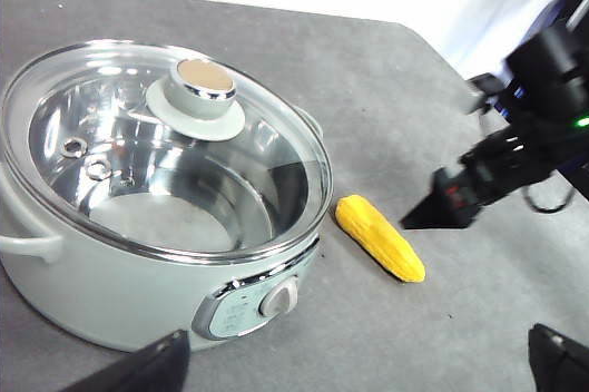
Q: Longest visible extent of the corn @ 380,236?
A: 13.8 centimeters
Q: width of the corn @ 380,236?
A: 4.5 centimeters
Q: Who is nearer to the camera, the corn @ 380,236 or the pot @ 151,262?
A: The pot
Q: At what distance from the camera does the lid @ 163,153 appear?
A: 47.1 centimeters
